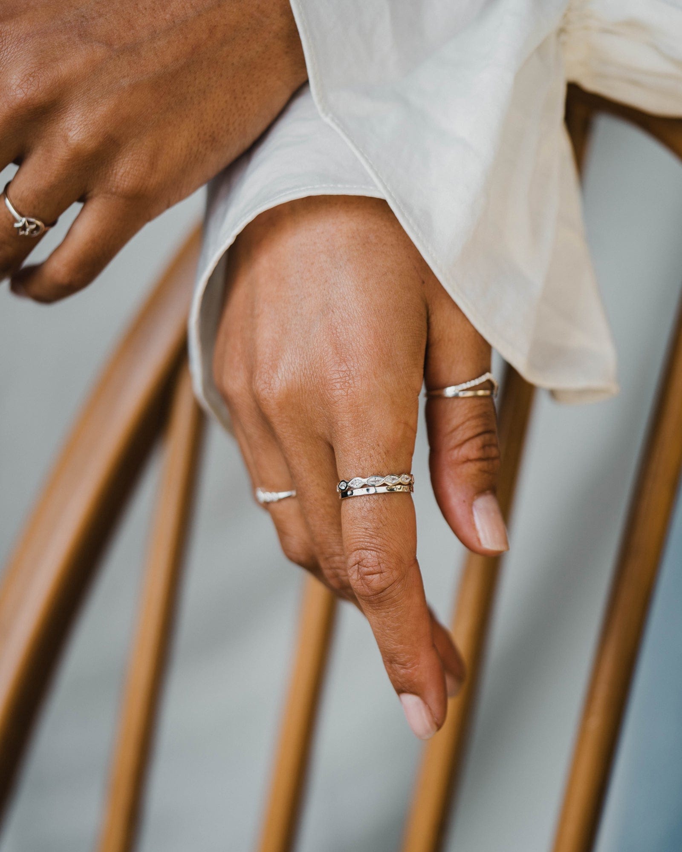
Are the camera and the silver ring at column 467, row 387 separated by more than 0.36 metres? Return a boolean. False
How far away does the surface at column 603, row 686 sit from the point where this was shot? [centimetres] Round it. 35 centimetres.
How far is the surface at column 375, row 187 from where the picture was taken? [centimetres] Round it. 28 centimetres.
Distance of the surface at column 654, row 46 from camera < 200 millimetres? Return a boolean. False
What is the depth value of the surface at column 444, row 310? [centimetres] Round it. 28 centimetres.
